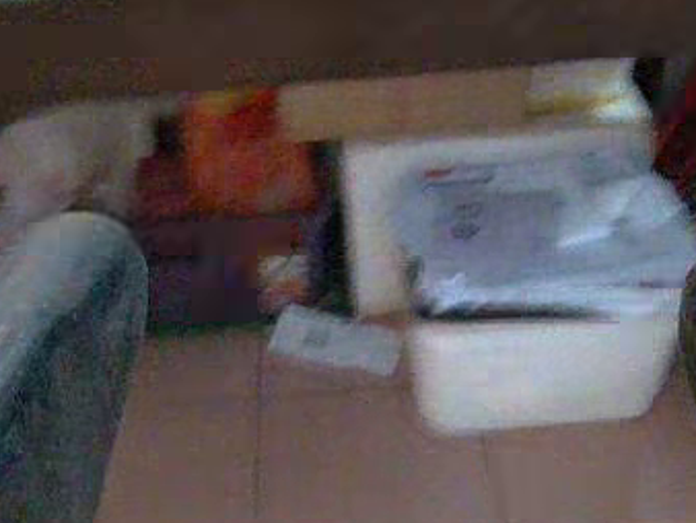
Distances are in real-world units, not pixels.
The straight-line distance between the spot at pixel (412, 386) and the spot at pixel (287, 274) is 23.0 cm.
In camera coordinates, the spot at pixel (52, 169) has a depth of 106.9 cm.
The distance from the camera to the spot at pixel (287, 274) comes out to 117.2 cm.
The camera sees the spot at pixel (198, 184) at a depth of 109.2 cm.
